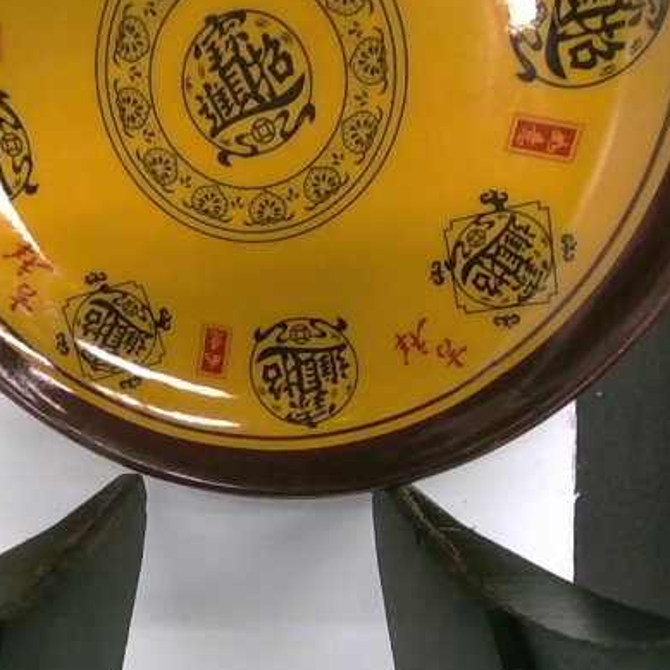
1. Are my fingertips within 0.9 inches of the yellow saucer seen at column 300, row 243? Write 1 for yes and 0 for no.
0
